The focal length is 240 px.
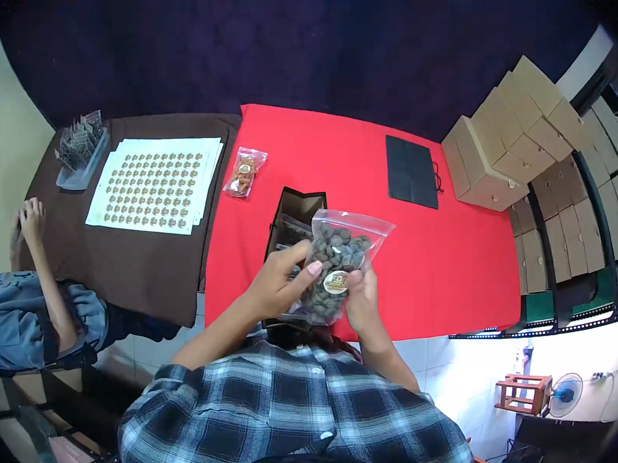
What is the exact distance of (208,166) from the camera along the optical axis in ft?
2.509

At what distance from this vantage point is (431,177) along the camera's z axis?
832mm

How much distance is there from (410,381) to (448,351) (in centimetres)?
158.0

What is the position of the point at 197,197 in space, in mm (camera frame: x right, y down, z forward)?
(-374, -114, 727)

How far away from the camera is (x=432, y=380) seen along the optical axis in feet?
4.413

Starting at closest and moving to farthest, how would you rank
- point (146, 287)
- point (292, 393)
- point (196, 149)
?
point (292, 393)
point (146, 287)
point (196, 149)

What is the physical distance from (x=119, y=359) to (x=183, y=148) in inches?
59.52

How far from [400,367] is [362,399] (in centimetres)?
14.9

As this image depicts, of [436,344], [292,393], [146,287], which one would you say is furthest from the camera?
[436,344]

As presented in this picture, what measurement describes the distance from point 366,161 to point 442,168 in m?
0.366

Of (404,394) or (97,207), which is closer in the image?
(404,394)

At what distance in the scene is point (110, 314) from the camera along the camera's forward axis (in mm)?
534

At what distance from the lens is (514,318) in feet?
4.301

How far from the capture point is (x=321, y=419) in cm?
19.5

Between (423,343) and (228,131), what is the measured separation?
1.734 meters

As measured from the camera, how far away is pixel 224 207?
0.687 metres

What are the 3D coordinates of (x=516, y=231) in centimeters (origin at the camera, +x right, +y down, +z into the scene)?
(106.1, -0.7, 86.0)

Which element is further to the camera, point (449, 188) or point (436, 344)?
point (436, 344)

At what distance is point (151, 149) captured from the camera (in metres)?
0.752

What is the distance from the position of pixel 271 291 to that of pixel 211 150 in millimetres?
701

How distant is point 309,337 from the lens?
0.447 metres

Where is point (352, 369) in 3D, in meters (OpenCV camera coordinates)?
(0.065, 0.204, 0.304)
